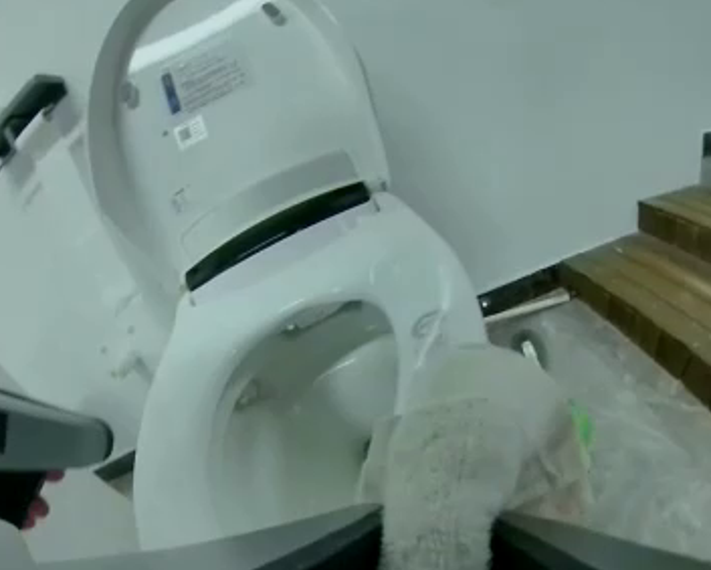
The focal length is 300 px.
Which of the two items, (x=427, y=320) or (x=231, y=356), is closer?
(x=427, y=320)

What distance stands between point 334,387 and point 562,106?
85.6cm

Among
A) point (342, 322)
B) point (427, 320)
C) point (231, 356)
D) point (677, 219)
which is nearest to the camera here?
point (427, 320)

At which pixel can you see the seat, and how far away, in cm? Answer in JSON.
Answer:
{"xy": [182, 425], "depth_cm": 28.4}

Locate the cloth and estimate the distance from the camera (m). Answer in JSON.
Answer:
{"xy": [457, 457], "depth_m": 0.071}

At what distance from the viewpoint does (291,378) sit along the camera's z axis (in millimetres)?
464

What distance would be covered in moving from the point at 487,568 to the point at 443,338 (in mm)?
149

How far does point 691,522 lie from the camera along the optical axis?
7.62 inches

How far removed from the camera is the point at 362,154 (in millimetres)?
474

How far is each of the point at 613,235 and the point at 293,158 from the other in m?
0.948

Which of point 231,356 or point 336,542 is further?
point 231,356

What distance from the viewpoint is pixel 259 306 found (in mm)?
404

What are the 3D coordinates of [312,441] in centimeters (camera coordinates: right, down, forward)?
(-7.5, 23.5, 43.4)

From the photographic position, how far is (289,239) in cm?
42.9

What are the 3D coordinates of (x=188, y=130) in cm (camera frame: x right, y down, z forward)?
(-27.1, -25.4, 48.1)

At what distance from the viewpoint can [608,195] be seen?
73.5 centimetres

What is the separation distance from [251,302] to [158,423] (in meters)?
0.185

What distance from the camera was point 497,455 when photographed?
71 millimetres

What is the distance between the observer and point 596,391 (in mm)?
494
